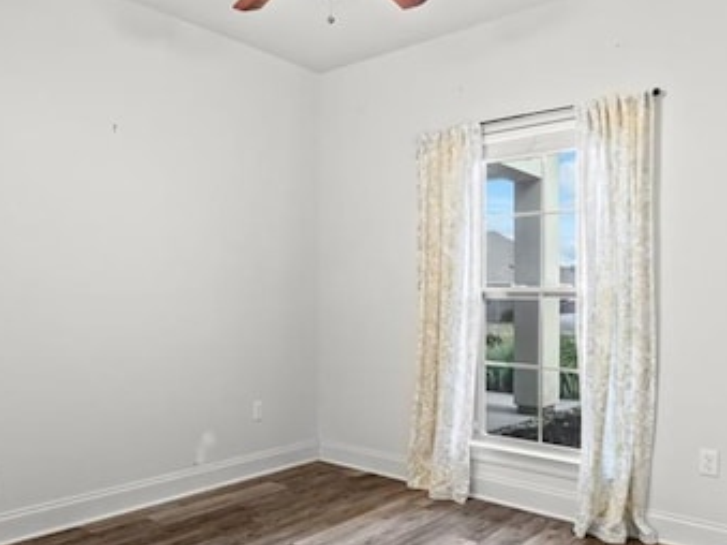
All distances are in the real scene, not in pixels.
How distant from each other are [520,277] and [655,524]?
146 cm

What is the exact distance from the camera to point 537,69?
3.99 m

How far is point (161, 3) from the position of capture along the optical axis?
3678mm

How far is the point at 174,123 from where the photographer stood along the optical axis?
3.87 m

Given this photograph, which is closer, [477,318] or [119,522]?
[119,522]

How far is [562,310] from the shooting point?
4.00 metres

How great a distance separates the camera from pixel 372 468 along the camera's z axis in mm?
4532

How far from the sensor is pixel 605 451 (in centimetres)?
357

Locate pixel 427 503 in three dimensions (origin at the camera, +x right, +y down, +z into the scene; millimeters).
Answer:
(355, 1328, 3912)

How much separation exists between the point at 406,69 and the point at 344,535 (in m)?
2.88

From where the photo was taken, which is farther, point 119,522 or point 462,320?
point 462,320

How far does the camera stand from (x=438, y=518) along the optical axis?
3.66m

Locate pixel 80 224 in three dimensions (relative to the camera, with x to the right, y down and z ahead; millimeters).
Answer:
(-1462, -251, 3341)

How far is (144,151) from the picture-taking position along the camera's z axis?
12.1 ft

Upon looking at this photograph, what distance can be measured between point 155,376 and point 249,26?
2131 millimetres

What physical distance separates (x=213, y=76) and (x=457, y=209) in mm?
1682

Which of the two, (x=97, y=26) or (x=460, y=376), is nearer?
(x=97, y=26)

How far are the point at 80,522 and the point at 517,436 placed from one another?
8.26ft

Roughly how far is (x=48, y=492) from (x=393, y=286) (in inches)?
96.3

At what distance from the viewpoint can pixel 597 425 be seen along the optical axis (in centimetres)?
358

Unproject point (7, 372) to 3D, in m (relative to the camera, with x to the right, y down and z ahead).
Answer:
(-1.69, 0.47, 2.98)
